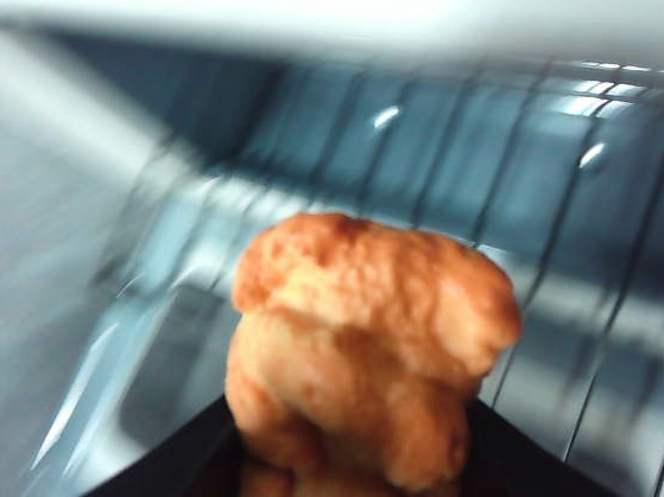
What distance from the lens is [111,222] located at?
0.373m

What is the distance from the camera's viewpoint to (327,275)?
0.310ft

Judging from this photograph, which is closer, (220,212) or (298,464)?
(298,464)

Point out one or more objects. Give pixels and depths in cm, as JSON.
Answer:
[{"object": "loaf", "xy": [371, 342], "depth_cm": 9.1}]

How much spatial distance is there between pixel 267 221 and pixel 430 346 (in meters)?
0.218

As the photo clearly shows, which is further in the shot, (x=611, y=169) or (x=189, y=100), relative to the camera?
(x=189, y=100)

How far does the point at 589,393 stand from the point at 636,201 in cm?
8.3

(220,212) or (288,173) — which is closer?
(288,173)

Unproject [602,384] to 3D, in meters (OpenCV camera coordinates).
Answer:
(0.110, 0.056, 0.215)

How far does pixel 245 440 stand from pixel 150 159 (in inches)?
8.17

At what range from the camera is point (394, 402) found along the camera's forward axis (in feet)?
0.281

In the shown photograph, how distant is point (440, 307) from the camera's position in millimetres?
95

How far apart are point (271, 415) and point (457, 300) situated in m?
0.038

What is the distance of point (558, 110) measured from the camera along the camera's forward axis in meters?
0.256

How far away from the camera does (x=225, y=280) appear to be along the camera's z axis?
315mm

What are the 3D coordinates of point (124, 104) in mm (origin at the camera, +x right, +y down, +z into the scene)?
(-95, -66, 249)

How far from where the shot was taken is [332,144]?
0.982 ft

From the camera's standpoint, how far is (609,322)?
219mm
